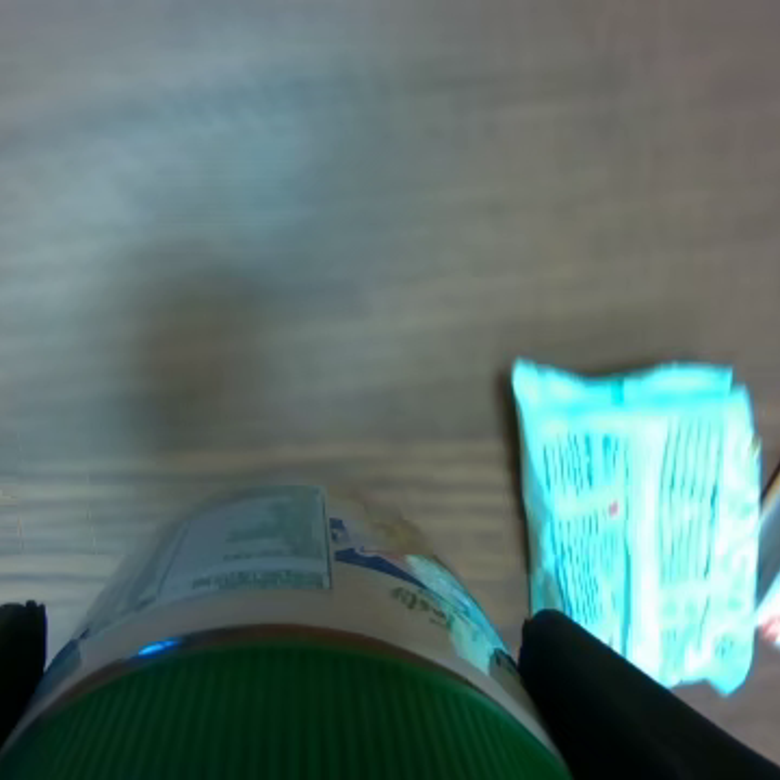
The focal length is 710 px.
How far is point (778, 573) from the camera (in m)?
0.236
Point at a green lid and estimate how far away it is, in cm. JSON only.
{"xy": [287, 707], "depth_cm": 6.5}
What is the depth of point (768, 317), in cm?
24.9
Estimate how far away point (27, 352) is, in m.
0.218
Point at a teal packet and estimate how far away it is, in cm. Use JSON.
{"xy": [638, 440], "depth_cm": 21.9}
